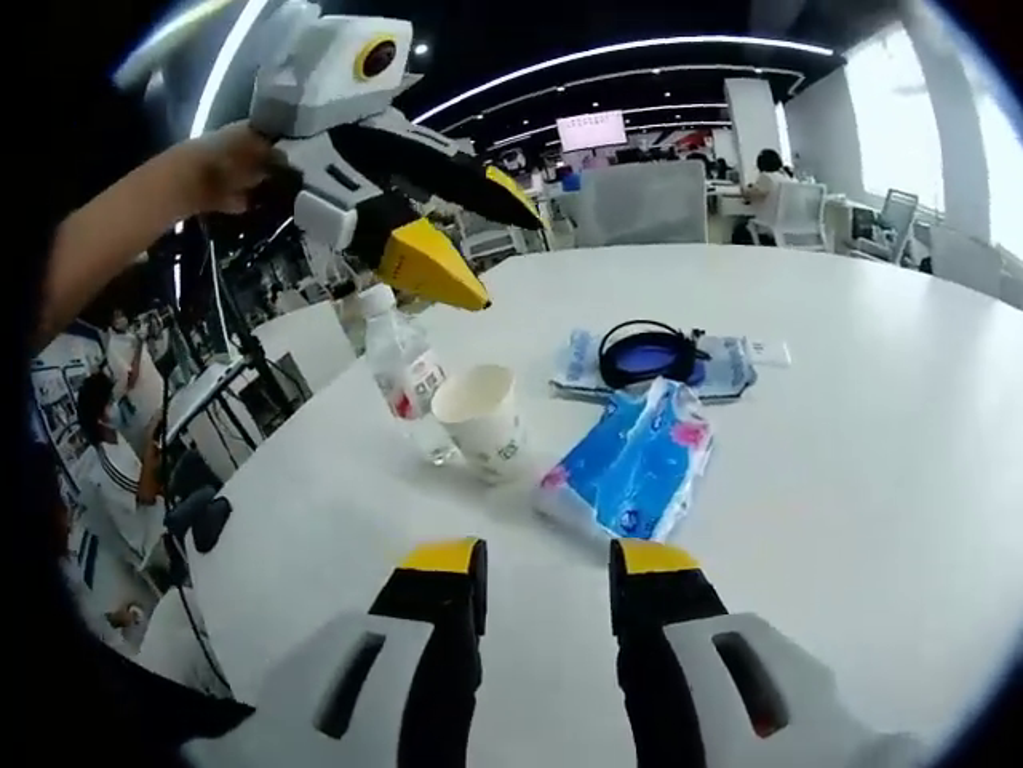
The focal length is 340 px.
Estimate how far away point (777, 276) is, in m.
0.563
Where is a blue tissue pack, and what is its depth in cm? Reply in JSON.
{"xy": [627, 484], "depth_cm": 23.2}
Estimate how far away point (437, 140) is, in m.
0.153
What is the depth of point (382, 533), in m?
0.269
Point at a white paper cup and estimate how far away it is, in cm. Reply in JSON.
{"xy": [481, 436], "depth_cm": 25.3}
